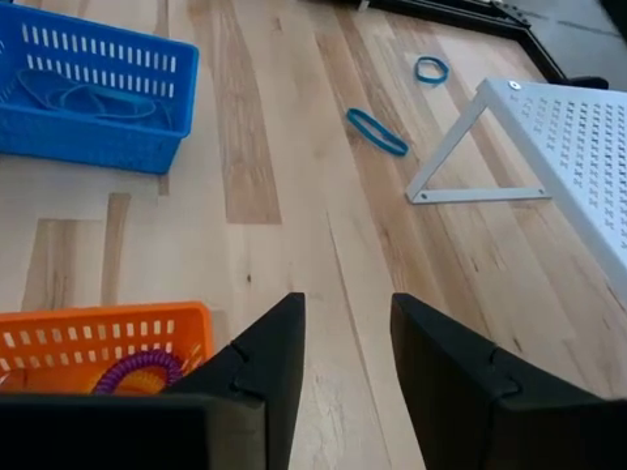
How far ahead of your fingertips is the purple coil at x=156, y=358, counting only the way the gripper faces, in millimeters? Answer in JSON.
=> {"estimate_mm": 108}
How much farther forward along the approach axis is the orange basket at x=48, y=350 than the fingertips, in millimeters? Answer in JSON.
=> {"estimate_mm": 93}
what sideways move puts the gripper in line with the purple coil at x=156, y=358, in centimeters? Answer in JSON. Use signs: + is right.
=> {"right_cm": -9.9}
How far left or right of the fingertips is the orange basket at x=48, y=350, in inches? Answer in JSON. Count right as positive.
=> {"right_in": -5.9}
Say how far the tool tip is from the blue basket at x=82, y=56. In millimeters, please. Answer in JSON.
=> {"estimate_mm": 357}
